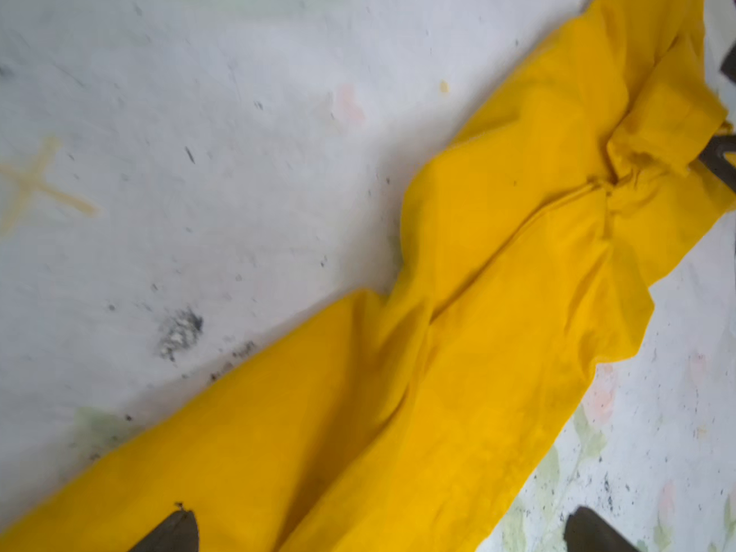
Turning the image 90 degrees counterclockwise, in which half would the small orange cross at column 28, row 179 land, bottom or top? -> bottom
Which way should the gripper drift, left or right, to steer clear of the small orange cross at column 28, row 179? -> right
